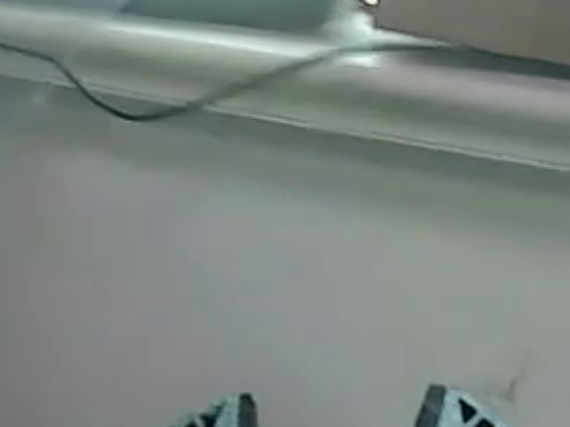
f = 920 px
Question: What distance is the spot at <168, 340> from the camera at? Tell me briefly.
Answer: Somewhere near 0.469 m.

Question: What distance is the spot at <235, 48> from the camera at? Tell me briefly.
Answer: Somewhere near 0.387 m.

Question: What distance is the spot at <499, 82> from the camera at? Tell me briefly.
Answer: Somewhere near 0.350 m.

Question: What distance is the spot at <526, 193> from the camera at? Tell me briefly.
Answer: Somewhere near 0.375 m.

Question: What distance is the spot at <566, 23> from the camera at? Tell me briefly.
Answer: Somewhere near 0.347 m.

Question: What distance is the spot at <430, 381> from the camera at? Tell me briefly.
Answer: Somewhere near 0.416 m.

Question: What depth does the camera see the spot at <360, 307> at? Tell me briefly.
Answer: Around 0.421 m.

